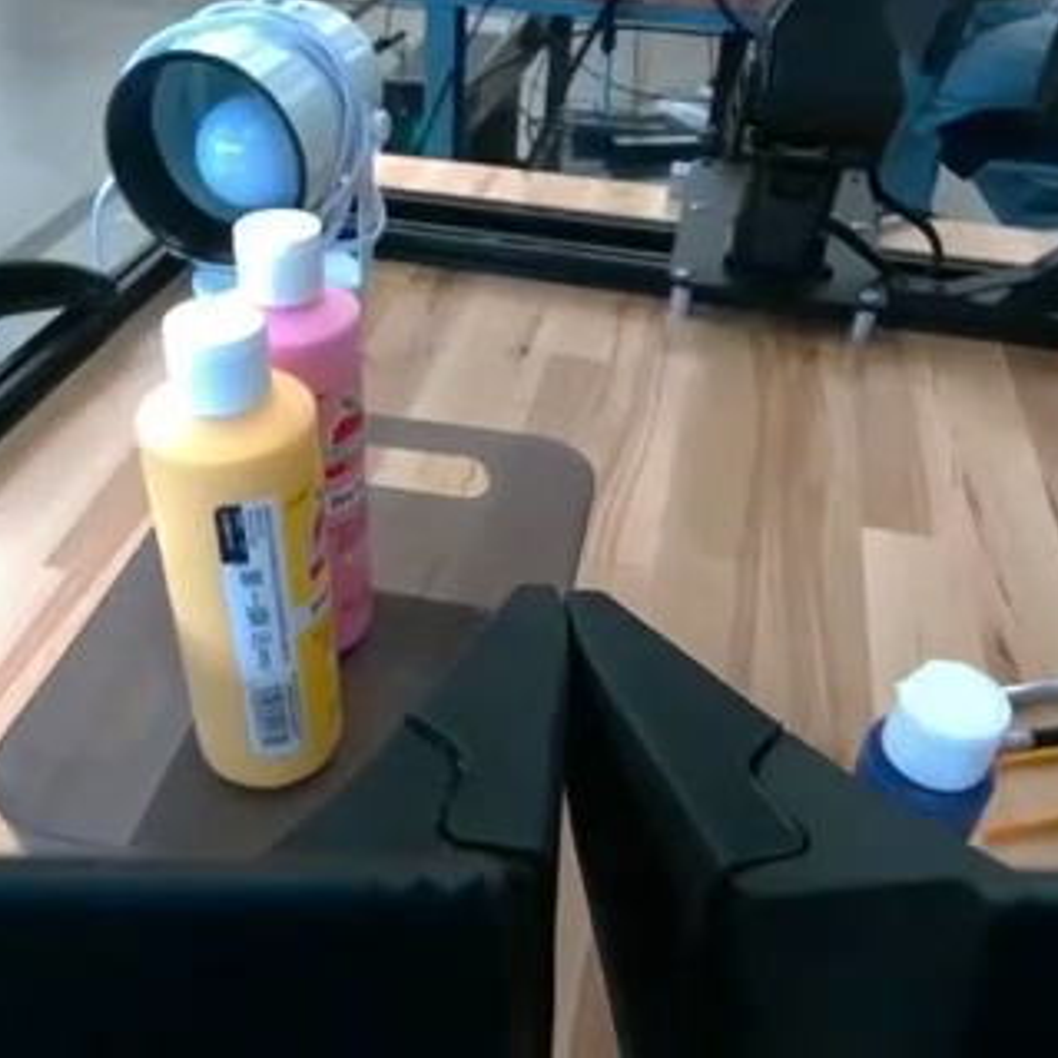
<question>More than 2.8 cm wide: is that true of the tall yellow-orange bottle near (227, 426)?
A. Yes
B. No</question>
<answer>A</answer>
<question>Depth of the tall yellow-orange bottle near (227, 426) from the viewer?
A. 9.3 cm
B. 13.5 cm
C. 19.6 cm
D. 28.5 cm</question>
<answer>D</answer>
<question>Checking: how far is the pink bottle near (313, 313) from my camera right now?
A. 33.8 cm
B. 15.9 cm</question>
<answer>A</answer>
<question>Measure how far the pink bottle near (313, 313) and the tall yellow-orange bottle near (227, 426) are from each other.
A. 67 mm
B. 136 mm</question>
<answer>A</answer>
